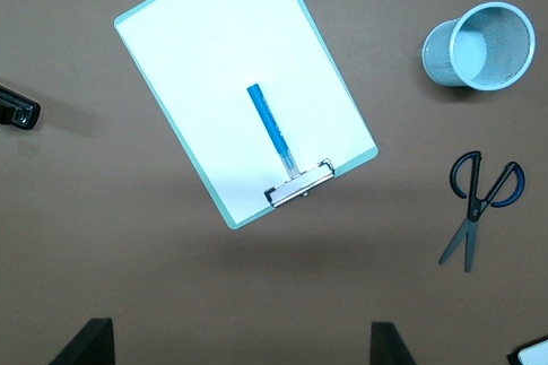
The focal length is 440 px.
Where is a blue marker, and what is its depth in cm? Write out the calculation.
Location: (255, 93)
Edges: (252, 86), (295, 177)
Span in the image = sqrt((295 - 252)^2 + (177 - 86)^2) = 101 px
Physical span ≈ 12.8 cm
Distance from the camera = focal length * physical span / span in the image = 440 * 12.8 / 101 = 55.8 cm
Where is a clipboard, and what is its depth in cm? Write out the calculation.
Location: (231, 29)
Edges: (170, 125), (323, 42)
Span in the image = sqrt((323 - 170)^2 + (125 - 42)^2) = 174 px
Physical span ≈ 22.1 cm
Distance from the camera = focal length * physical span / span in the image = 440 * 22.1 / 174 = 55.9 cm
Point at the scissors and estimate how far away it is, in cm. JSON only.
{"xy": [477, 205], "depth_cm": 57.3}
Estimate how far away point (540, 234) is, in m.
0.582
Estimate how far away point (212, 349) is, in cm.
61.7
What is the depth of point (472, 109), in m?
0.557
